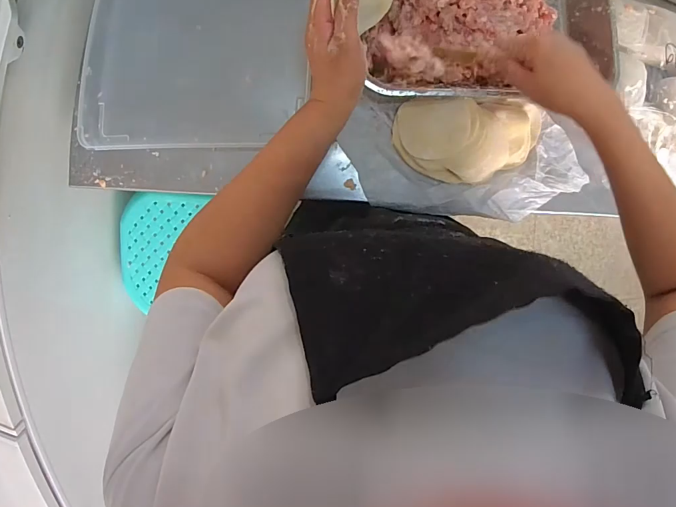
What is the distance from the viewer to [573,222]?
1314 millimetres

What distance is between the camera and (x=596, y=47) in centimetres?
39.2

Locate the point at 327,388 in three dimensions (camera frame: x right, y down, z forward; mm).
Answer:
(-7, 65, 192)

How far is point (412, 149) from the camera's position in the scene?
44.0 cm

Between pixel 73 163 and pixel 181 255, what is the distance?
28.5 cm

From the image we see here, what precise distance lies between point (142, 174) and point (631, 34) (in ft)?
2.119

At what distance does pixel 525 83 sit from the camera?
1.027 ft

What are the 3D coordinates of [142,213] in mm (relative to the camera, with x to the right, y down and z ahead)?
(-377, -64, 718)

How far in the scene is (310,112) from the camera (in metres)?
0.354

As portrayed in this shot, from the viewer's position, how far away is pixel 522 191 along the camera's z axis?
467 mm

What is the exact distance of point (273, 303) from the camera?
239 mm

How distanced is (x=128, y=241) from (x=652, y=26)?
0.943 metres

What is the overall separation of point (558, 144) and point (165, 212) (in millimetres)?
662

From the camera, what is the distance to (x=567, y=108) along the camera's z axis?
0.291 meters

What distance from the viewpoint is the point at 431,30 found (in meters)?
0.390

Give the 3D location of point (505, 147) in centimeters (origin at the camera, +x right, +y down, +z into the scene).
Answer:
(20.1, -12.7, 45.4)
